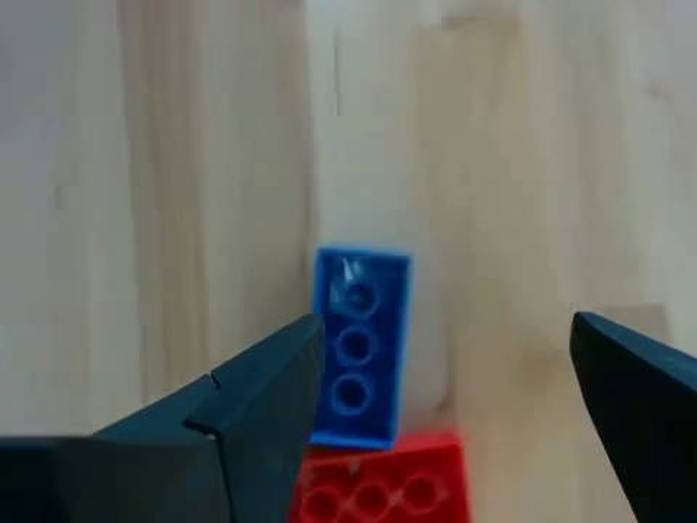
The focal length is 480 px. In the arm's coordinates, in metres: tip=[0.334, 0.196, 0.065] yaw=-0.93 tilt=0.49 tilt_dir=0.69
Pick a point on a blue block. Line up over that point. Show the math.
Blue block: at (357, 365)
Where the gripper would land: (449, 331)
Error right in the picture ≈ -0.031 m
Error up in the picture ≈ -0.011 m
Picture right, in the arm's axes = (cos(yaw), sin(yaw)) = (cos(-0.93), sin(-0.93)) = (0.598, -0.802)
Picture up, in the arm's axes = (-sin(yaw), cos(yaw)) = (0.802, 0.598)
Move = error right × picture right + error up × picture up = -0.031 × (0.598, -0.802) + (-0.011) × (0.802, 0.598) = (-0.027, 0.018) m
Goal = tip + move = (0.334, 0.196) + (-0.027, 0.018) = (0.307, 0.214) m
Length of the move = √((-0.027)² + 0.018²) = 0.032 m
Lined up already (within 0.02 m)? 0.032 ≥ 0.02, so no
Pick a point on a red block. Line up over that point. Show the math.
Red block: at (385, 480)
Where the gripper would land: (449, 331)
Error right in the picture ≈ -0.021 m
Error up in the picture ≈ -0.047 m
Picture right, in the arm's axes = (cos(yaw), sin(yaw)) = (cos(-0.93), sin(-0.93)) = (0.598, -0.802)
Picture up, in the arm's axes = (-sin(yaw), cos(yaw)) = (0.802, 0.598)
Move = error right × picture right + error up × picture up = -0.021 × (0.598, -0.802) + (-0.047) × (0.802, 0.598) = (-0.050, -0.011) m
Goal = tip + move = (0.334, 0.196) + (-0.050, -0.011) = (0.284, 0.185) m
Length of the move = √((-0.050)² + (-0.011)²) = 0.051 m
Lined up already (within 0.02 m)? 0.051 ≥ 0.02, so no
